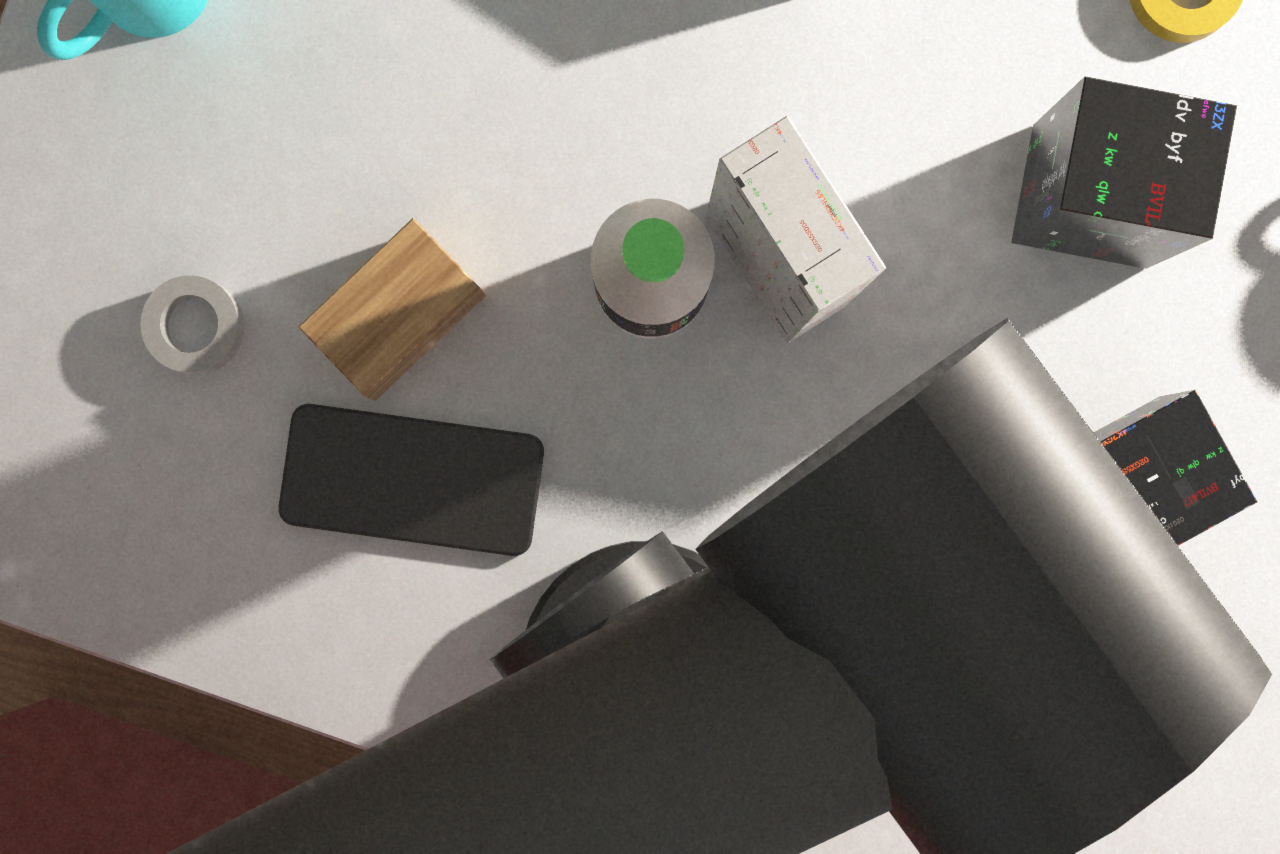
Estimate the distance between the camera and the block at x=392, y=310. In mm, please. 1069 millimetres.
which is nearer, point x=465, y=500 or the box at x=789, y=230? The box at x=789, y=230.
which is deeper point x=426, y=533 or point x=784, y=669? Point x=426, y=533.
